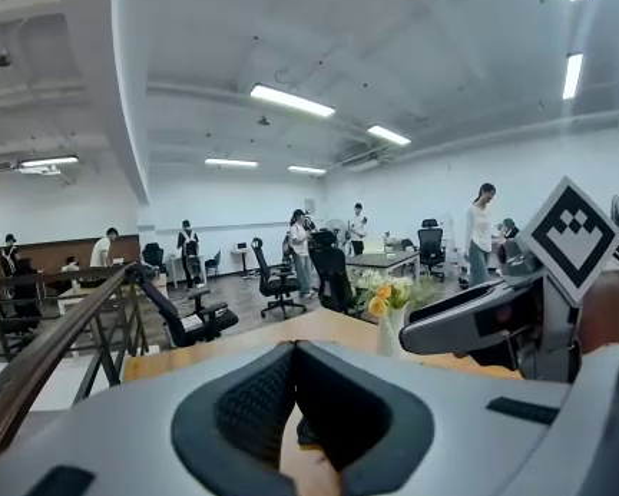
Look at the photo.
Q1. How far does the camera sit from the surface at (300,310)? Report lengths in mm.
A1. 3309 mm

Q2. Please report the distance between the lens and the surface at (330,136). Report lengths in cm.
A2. 513.1 cm

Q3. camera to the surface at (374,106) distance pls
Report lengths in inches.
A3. 156.1 in

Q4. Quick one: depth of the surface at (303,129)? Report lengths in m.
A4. 4.636 m

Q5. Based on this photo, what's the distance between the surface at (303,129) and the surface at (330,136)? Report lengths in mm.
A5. 843 mm

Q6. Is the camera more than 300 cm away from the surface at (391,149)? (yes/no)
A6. Yes

